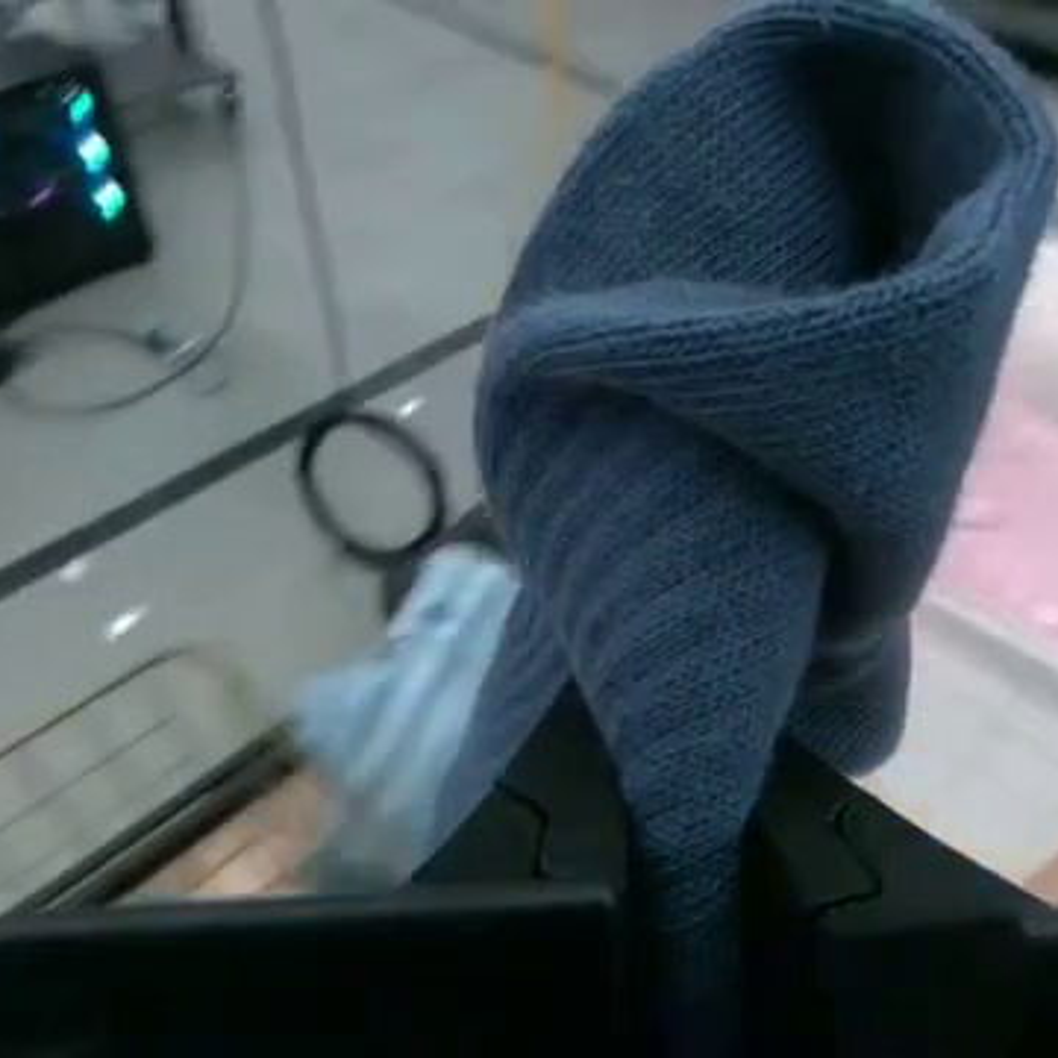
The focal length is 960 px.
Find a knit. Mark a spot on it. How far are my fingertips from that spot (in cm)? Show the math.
Where the fingertips would meet: pixel (648, 705), depth ≈ 11.0 cm
Knit: pixel (745, 468), depth ≈ 8.0 cm
Forward = object depth − fingertip depth = 8.0 − 11.0 = -3.0 cm
Right of the fingertips ≈ 0.5 cm
Down from the fingertips ≈ -2.5 cm
Distance = √(forward² + right² + down²) = √((-3.0)² + 0.5² + (-2.5)²) = 3.9 cm
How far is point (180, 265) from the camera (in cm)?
255.5
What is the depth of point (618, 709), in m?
0.081
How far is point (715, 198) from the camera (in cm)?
8.5
